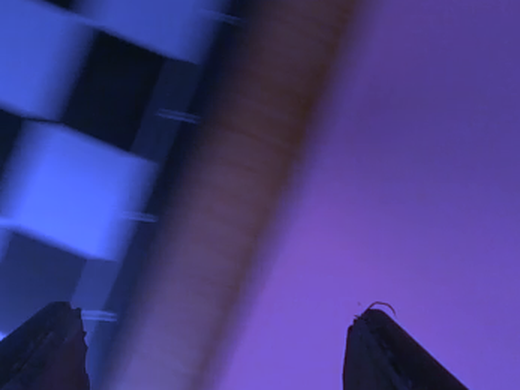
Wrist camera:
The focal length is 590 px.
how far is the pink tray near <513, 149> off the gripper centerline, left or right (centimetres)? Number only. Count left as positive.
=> -9.7
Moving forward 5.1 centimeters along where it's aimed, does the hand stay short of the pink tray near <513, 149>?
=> yes
